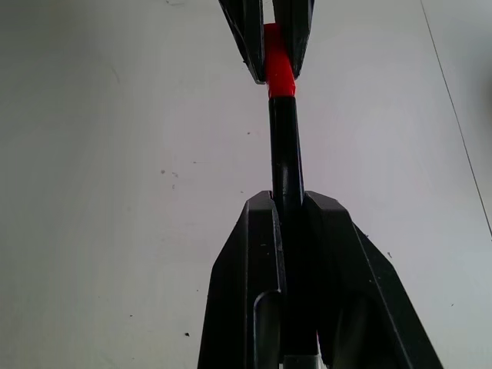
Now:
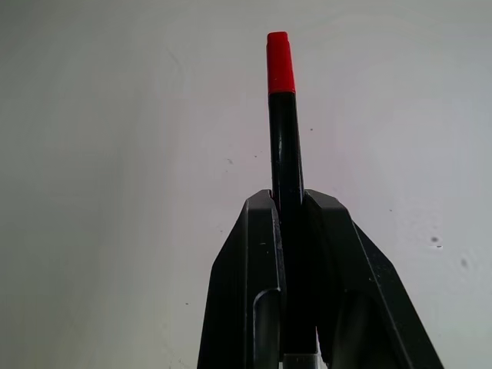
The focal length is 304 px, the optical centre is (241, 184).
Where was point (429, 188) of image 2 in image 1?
[368, 198]
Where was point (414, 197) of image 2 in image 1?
[355, 208]
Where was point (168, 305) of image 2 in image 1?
[129, 329]
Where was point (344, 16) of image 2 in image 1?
hidden
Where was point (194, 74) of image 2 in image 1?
[146, 91]
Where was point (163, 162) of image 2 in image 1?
[117, 184]
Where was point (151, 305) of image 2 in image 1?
[111, 331]
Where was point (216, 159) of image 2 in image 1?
[171, 179]
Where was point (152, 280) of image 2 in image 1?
[111, 306]
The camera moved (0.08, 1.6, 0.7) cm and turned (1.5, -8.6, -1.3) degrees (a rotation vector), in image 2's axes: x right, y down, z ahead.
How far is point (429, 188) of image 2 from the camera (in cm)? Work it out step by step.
In image 1: (368, 198)
Lens distortion: small
Without the rotation = (368, 198) rotated by (-1.5, 8.6, 1.3) degrees = (425, 211)
Disparity in y = 211 − 188 = 23 px
Pixels from centre = 211 − 184 = 27 px
Depth = (focal length × move down − pixels from centre × move ahead) ÷ disparity = (304 × 1.6 − 27 × 0.7) ÷ 23 = (486.4 − 18.9) ÷ 23 = 467.5 ÷ 23 = 20.3 cm
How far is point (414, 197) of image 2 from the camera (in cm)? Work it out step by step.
In image 1: (355, 208)
Lens distortion: small
Without the rotation = (355, 208) rotated by (-1.5, 8.6, 1.3) degrees = (410, 221)
Disparity in y = 221 − 197 = 24 px
Pixels from centre = 221 − 184 = 37 px
Depth = (focal length × move down − pixels from centre × move ahead) ÷ disparity = (304 × 1.6 − 37 × 0.7) ÷ 24 = (486.4 − 25.9) ÷ 24 = 460.5 ÷ 24 = 19.2 cm
